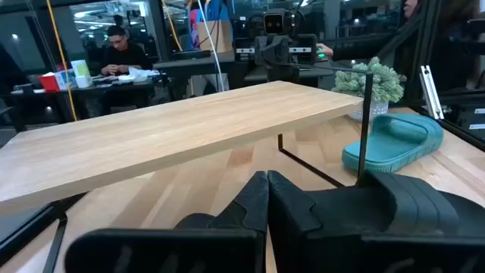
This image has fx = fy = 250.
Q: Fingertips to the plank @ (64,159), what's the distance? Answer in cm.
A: 21.3
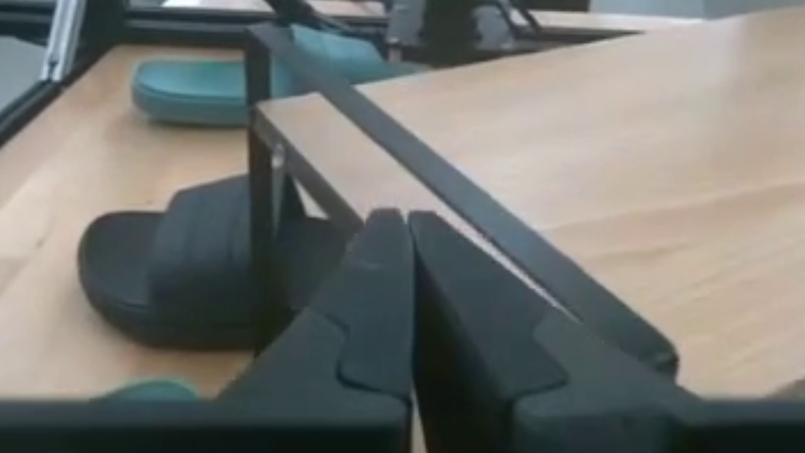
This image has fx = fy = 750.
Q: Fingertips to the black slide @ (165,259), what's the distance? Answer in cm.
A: 29.1
